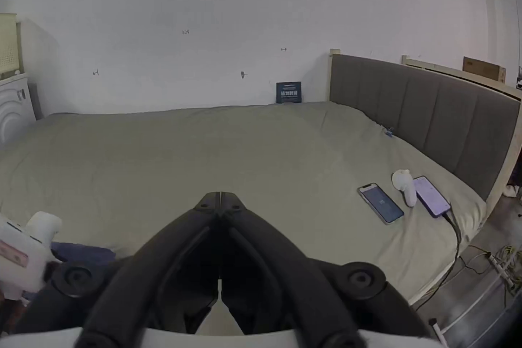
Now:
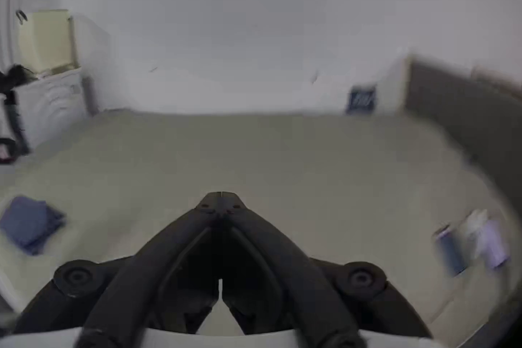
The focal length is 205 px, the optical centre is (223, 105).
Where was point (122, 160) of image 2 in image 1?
[70, 153]
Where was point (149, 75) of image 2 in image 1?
[92, 78]
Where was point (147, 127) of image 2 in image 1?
[90, 125]
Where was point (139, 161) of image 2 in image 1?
[84, 153]
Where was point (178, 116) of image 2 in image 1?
[118, 115]
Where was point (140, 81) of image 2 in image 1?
[83, 83]
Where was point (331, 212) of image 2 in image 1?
[253, 179]
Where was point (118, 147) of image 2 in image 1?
[65, 144]
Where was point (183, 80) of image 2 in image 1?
[123, 81]
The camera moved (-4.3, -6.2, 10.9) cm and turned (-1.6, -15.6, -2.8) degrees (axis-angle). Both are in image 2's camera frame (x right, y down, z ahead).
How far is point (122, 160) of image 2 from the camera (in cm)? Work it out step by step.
In image 1: (70, 153)
Lens distortion: too large to triangulate
Estimated depth ≈ 71.6 cm
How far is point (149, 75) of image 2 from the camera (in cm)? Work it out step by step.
In image 1: (92, 78)
Lens distortion: too large to triangulate
Estimated depth ≈ 127.4 cm
